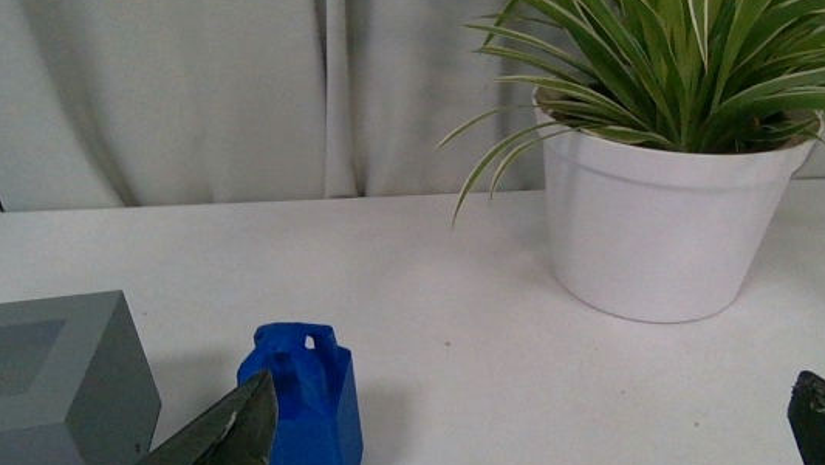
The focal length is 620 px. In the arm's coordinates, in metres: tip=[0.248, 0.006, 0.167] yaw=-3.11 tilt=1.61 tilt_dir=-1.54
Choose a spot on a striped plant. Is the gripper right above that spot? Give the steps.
Striped plant: at (670, 53)
Where the gripper would land: below the image
Error right in the image ~ 0.113 m
Error up in the image ~ 0.301 m
Image right, in the arm's axes = (cos(yaw), sin(yaw)) = (cos(-3.11), sin(-3.11)) = (-1.000, -0.032)
Image up, in the arm's axes = (-sin(yaw), cos(yaw)) = (0.032, -1.000)
Move = error right * image right + error up * image up = 0.113 * (-1.000, -0.032) + 0.301 * (0.032, -1.000) = (-0.103, -0.305) m
Goal = tip + move = (0.248, 0.006) + (-0.103, -0.305) = (0.145, -0.299) m
Distance to move = sqrt((-0.103)**2 + (-0.305)**2) = 0.322 m
Lined up (within 0.02 m)? 0.322 >= 0.02, so no
